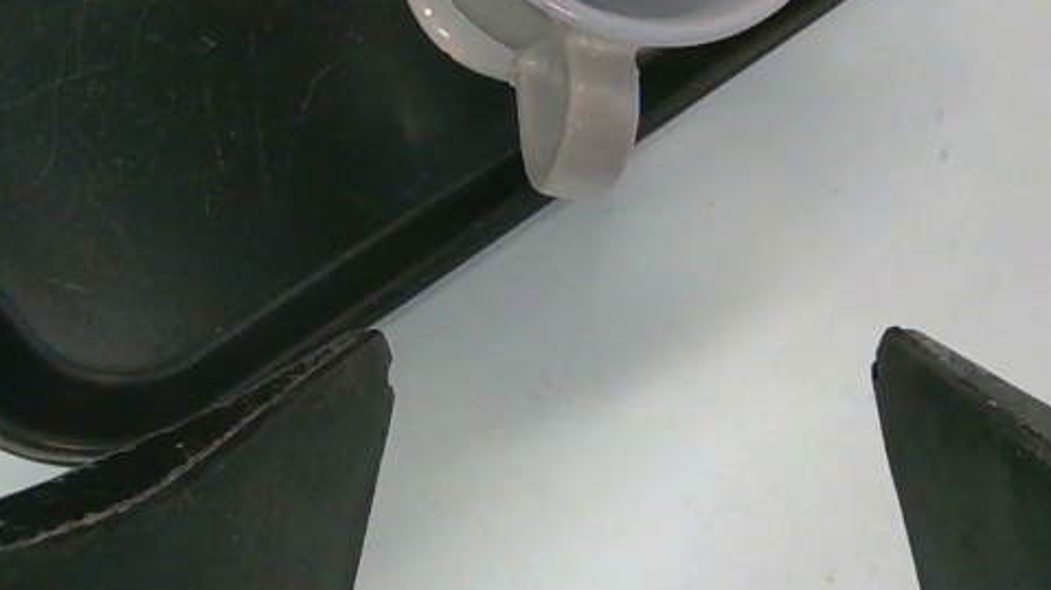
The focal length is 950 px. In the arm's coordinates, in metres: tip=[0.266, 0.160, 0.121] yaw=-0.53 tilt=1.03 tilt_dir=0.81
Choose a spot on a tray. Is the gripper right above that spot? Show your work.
Tray: at (88, 104)
Where the gripper would land: (486, 342)
Gap right in the picture ≈ -0.095 m
Gap up in the picture ≈ 0.056 m
Picture right, in the arm's axes = (cos(yaw), sin(yaw)) = (cos(-0.53), sin(-0.53)) = (0.863, -0.506)
Picture up, in the arm's axes = (-sin(yaw), cos(yaw)) = (0.506, 0.863)
Move = gap right × picture right + gap up × picture up = -0.095 × (0.863, -0.506) + 0.056 × (0.506, 0.863) = (-0.054, 0.096) m
Target = tip + move = (0.266, 0.160) + (-0.054, 0.096) = (0.212, 0.256) m
Length of the move = √((-0.054)² + 0.096²) = 0.110 m
Lined up (within 0.02 m)? 0.110 ≥ 0.02, so no
